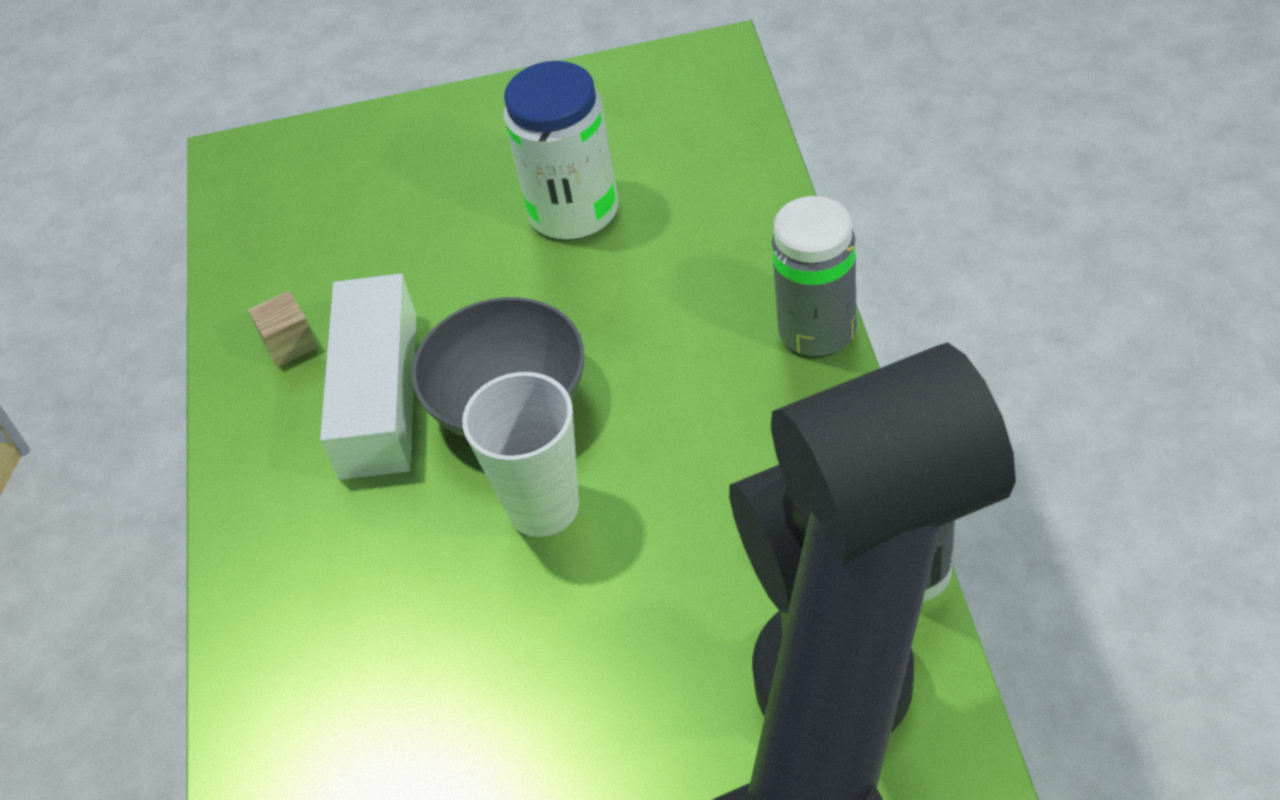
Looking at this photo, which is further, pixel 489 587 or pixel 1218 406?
pixel 1218 406

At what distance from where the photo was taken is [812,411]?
730 millimetres

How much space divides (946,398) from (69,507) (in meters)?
1.763

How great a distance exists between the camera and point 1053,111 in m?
2.484

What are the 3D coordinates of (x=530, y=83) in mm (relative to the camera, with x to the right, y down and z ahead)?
(-88, -253, 1286)

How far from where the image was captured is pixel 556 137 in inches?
49.98

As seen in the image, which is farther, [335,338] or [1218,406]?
[1218,406]

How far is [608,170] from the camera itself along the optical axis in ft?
4.367

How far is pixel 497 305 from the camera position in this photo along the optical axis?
126.9cm

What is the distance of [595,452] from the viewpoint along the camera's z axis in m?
1.218

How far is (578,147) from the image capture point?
50.48 inches

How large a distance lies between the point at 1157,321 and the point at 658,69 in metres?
1.013

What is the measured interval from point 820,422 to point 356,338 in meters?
0.611

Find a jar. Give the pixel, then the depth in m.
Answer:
(560, 149), 1.277 m

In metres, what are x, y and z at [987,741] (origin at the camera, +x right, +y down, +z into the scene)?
(0.224, 0.220, 1.035)

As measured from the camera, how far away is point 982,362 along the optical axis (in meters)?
2.192

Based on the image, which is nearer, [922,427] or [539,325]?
[922,427]

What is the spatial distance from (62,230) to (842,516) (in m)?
2.146
